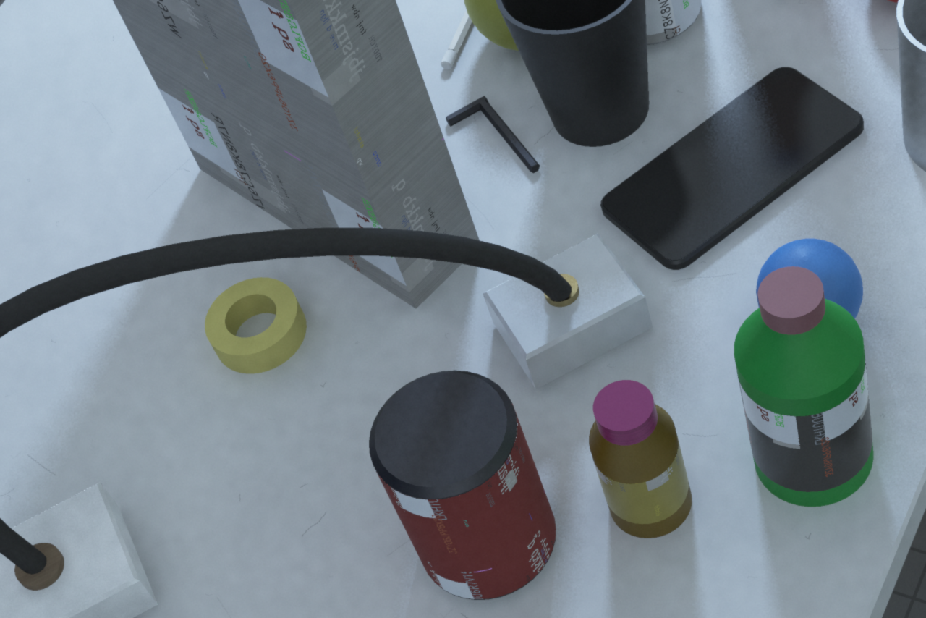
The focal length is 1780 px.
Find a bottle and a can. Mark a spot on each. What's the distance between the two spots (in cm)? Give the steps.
Bottle: at (639, 461), depth ≈ 87.0 cm
Can: at (464, 483), depth ≈ 83.9 cm
Gap across the image ≈ 8.6 cm
Depth gap = 87.0 - 83.9 = 3.1 cm
Straight-line distance = sqrt(gap across the image^2 + depth gap^2) = sqrt(8.6^2 + 3.1^2) = 9.1 cm
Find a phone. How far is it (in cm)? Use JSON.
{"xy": [731, 167], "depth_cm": 105.1}
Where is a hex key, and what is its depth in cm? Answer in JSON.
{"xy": [498, 126], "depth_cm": 111.8}
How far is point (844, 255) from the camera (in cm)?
94.6
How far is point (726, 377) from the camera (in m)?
0.972
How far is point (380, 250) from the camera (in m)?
0.853
